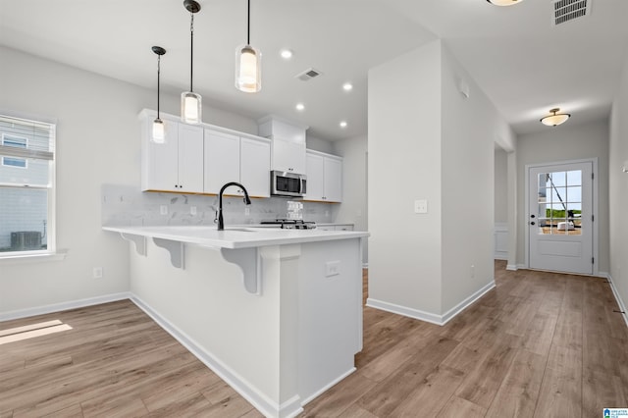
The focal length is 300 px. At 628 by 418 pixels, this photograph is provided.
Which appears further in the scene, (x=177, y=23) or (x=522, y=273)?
(x=522, y=273)

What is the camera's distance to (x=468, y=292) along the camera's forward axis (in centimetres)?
342

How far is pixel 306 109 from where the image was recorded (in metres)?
4.60

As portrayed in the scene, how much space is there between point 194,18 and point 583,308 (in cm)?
488

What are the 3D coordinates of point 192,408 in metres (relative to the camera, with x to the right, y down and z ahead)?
(-0.64, 1.05, 1.56)

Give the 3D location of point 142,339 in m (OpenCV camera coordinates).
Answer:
(-1.42, 1.08, 2.46)

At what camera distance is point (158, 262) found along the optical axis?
2836mm

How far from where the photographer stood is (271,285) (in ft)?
4.88

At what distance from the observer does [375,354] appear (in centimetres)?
217

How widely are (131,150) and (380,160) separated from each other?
302 cm

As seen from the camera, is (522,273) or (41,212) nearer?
(41,212)

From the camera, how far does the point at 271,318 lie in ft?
4.92

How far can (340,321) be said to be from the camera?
1824 mm

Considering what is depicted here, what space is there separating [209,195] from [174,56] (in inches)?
74.3

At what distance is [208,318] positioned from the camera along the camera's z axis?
2.03 meters

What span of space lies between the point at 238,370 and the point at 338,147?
17.7 feet

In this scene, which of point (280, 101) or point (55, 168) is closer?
point (55, 168)

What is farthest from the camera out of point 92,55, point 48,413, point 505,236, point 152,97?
point 505,236

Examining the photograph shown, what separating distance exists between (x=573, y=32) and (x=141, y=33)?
395 cm

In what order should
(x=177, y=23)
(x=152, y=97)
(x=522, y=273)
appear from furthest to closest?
(x=522, y=273) → (x=152, y=97) → (x=177, y=23)

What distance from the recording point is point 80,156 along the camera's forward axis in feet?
10.9

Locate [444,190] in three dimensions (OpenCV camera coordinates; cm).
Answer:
(124, -17, 285)

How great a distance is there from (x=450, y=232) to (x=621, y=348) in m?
1.48
